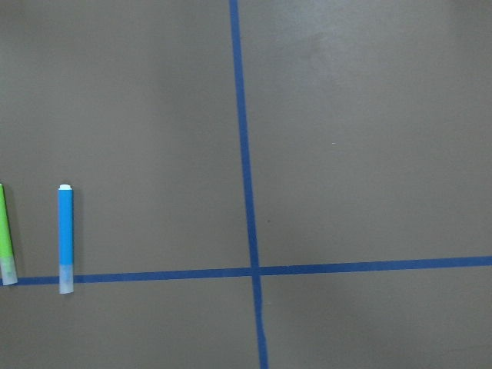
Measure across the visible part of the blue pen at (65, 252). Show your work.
Real span ≈ 13.4 cm
Edges: (65, 184), (66, 293)
Span in the image = √((66 - 65)² + (293 - 184)²) = 109 px
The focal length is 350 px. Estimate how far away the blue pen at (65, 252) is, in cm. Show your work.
Depth = focal length · real span / span in the image = 350 · 13.4 / 109 = 43.0 cm
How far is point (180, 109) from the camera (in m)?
0.414
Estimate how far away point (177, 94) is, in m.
0.414
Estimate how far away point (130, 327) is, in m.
0.428
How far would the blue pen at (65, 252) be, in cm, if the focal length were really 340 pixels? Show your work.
Depth = focal length · real span / span in the image = 340 · 13.4 / 109 = 41.8 cm
